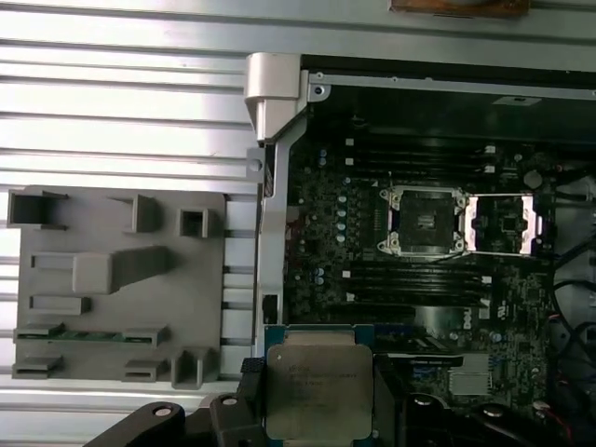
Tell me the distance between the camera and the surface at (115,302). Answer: Around 39.8 cm
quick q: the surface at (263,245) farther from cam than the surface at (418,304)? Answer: No
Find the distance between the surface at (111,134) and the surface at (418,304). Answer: Around 38.3 cm
